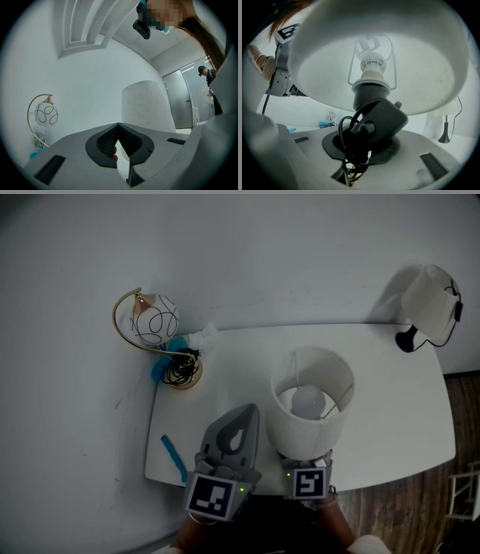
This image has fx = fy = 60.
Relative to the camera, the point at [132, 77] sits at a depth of 878 mm.
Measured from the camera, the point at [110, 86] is 600 mm away.
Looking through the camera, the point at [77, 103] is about 389 mm away.
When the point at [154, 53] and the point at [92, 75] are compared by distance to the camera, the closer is the point at [92, 75].
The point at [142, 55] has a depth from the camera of 1990 mm.
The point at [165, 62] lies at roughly 2060 mm from the camera.
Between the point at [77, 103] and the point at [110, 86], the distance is 357 mm.
